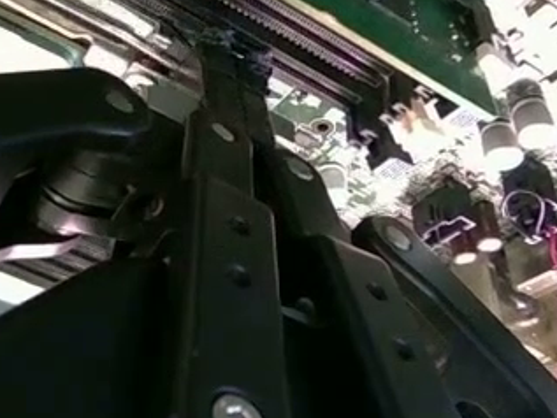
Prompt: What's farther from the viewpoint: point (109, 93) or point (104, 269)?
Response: point (109, 93)

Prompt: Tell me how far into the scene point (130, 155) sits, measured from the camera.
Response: about 10.9 cm

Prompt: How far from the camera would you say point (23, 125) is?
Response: about 9.2 cm

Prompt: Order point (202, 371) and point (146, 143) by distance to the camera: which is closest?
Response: point (202, 371)

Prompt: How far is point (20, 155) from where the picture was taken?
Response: about 9.2 cm

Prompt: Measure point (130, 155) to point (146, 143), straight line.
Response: about 0.4 cm

